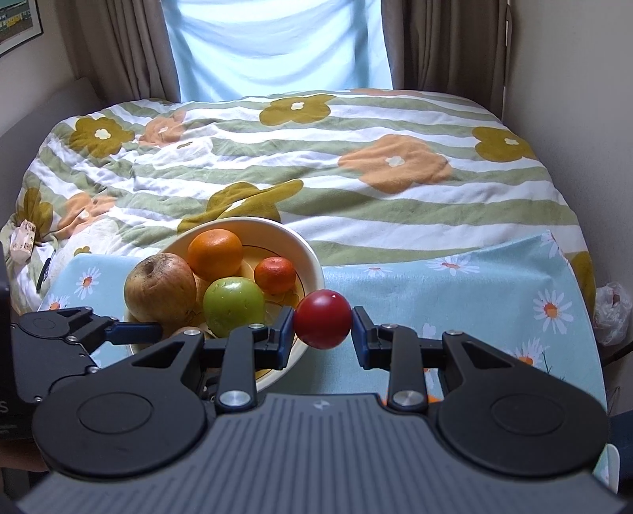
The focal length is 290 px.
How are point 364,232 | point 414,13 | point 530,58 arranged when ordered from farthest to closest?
1. point 414,13
2. point 530,58
3. point 364,232

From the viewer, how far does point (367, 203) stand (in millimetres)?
632

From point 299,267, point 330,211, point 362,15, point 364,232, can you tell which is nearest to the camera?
point 299,267

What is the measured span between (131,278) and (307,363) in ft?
0.584

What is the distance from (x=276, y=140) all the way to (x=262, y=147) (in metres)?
0.051

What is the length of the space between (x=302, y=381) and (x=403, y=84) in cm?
137.8

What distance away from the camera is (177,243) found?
30.3cm

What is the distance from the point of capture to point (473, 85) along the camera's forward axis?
1079mm

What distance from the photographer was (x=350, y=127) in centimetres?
87.3

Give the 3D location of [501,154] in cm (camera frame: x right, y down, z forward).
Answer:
(52.4, -26.0, 70.9)

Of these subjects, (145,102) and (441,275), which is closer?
(441,275)

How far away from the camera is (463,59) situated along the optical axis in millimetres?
1013

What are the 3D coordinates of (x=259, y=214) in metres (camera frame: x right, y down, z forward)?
(-0.129, -0.064, 0.620)

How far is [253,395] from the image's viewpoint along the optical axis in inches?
2.34

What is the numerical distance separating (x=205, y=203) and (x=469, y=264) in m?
0.635

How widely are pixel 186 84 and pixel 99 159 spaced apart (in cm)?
74.5

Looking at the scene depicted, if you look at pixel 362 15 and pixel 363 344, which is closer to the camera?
pixel 363 344

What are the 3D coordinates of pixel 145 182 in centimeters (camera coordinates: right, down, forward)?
(-57.2, -20.4, 83.0)

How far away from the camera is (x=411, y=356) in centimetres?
7.7

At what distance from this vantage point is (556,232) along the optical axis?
18.78 inches

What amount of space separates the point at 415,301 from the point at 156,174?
0.897m

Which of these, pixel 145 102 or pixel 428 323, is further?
pixel 145 102

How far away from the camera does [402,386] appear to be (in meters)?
0.062
